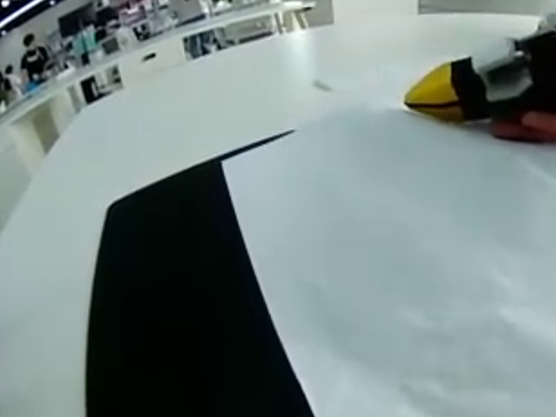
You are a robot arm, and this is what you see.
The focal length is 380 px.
### When you look at this picture and think about how far things are from the camera, which would you say is nearer, the surface at (103, 152) or the surface at (307, 197)?
The surface at (307, 197).

### From the camera's point of view, which is nearer: the surface at (537, 80) or the surface at (421, 134)?
The surface at (537, 80).

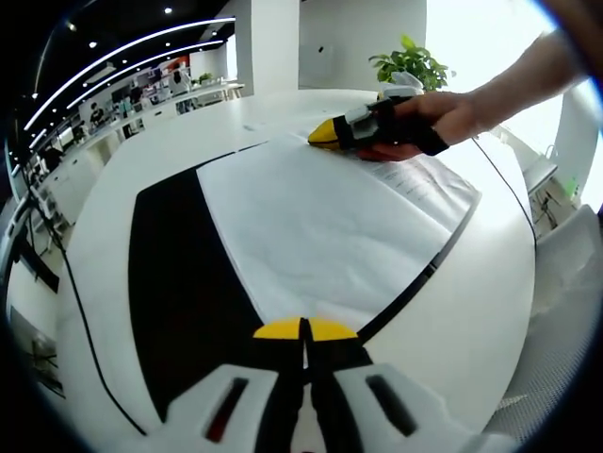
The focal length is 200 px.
### When you look at this picture and think about how far things are from the camera, which would you say is nearer, the surface at (284, 288) or the surface at (256, 227)?
The surface at (284, 288).

### From the camera's point of view, which is nearer: the surface at (332, 136) or the surface at (394, 310)?
The surface at (394, 310).

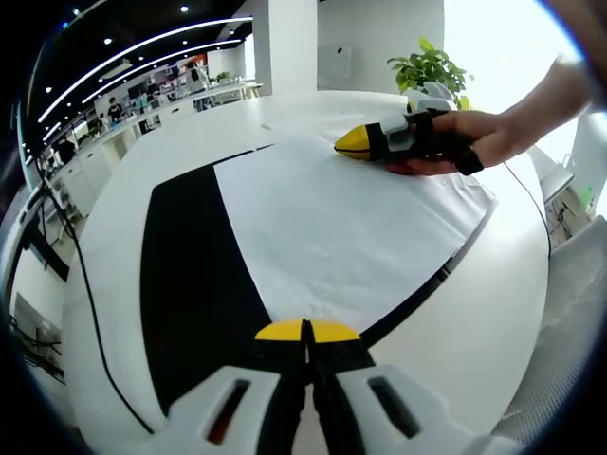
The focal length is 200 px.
### When you look at this picture and think about how far things are from the camera, which would you say is nearer, the surface at (226, 207) or the surface at (415, 349)?
The surface at (415, 349).

### From the camera's point of view, which is nearer: the surface at (450, 217) or the surface at (269, 330)?
The surface at (269, 330).

